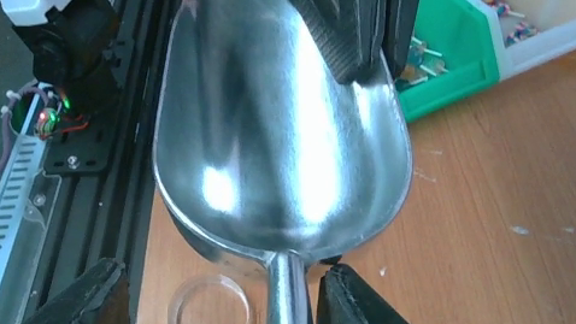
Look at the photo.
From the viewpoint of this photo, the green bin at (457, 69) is 45.2 centimetres away.
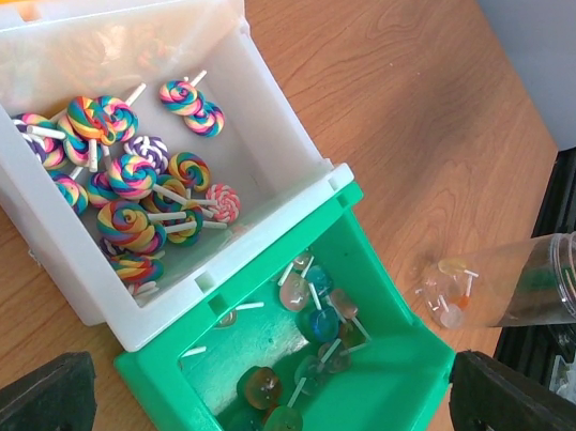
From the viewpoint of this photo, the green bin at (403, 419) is 20.5 centimetres away.
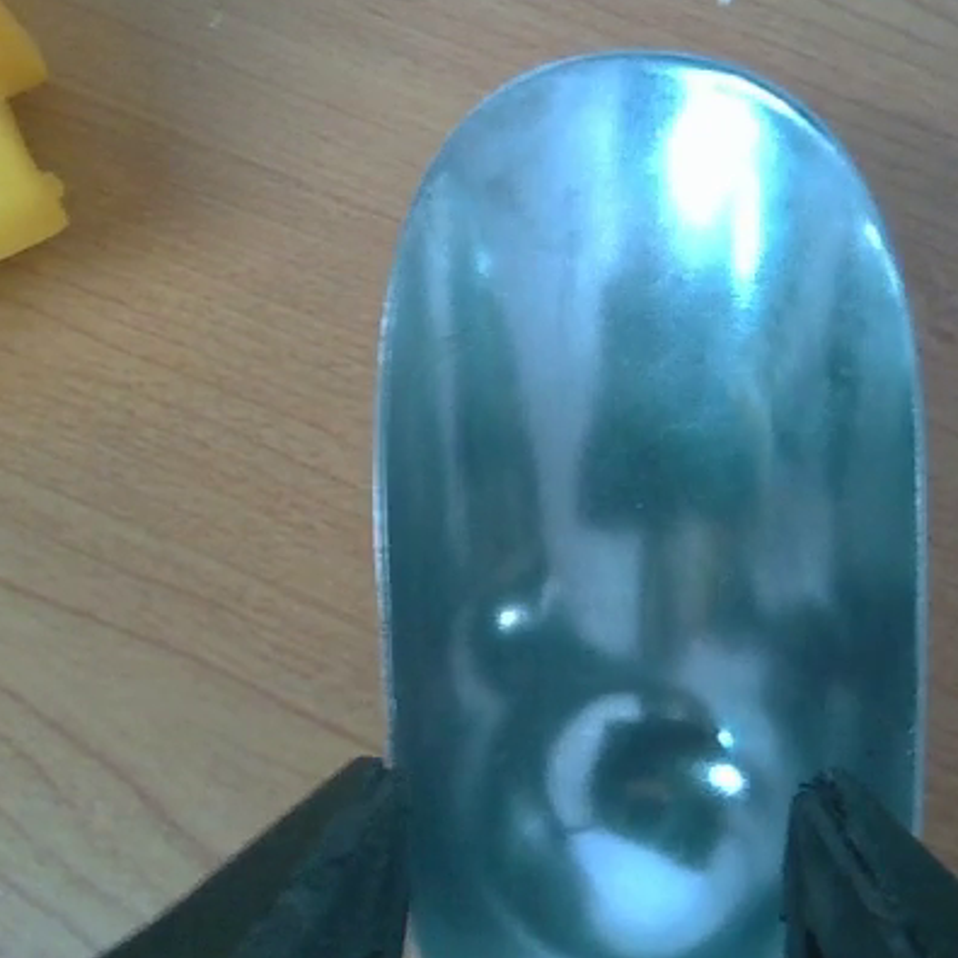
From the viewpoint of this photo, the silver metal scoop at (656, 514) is 10.6 centimetres away.
